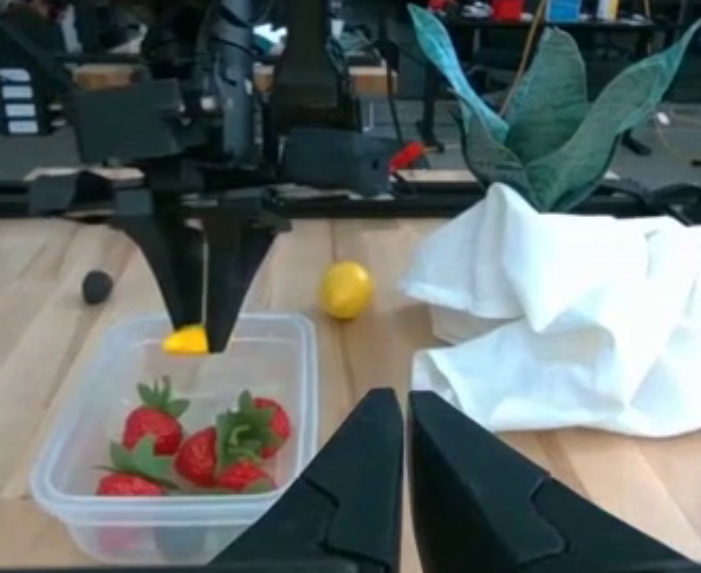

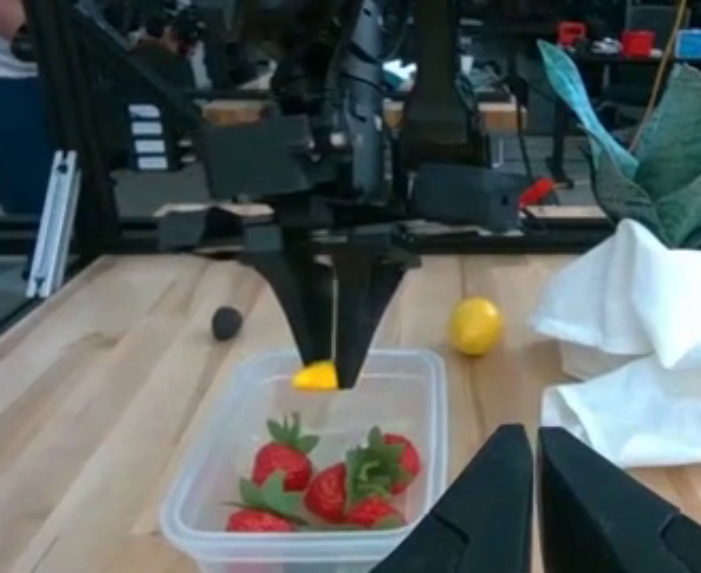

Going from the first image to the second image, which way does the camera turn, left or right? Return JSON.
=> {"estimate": "left"}
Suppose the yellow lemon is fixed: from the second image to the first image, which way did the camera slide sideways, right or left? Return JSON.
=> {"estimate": "right"}
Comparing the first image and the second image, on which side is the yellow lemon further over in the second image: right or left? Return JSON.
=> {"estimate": "right"}
